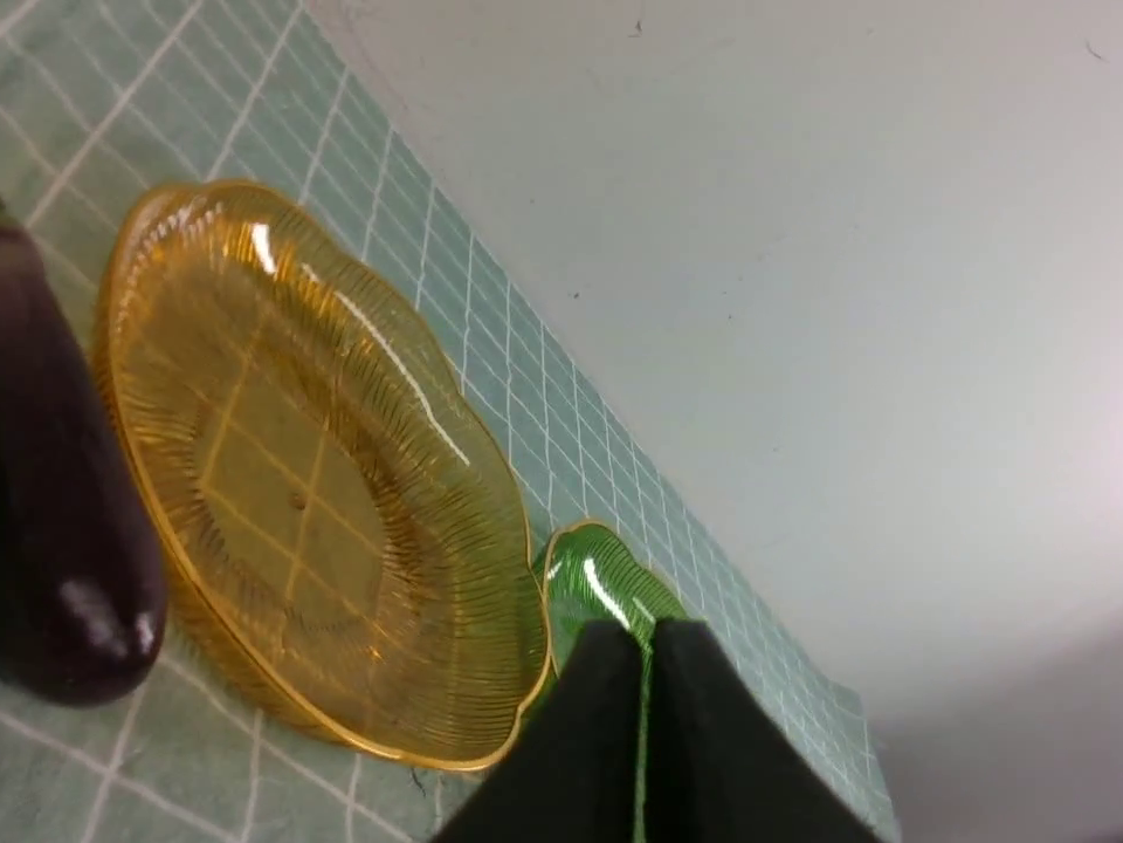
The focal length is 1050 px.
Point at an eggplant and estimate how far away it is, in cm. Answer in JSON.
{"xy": [33, 468], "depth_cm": 26.4}
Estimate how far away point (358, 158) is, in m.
0.629
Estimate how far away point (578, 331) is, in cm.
85.4
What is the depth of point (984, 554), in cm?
104.2
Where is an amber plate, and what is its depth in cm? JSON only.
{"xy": [319, 468], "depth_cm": 44.9}
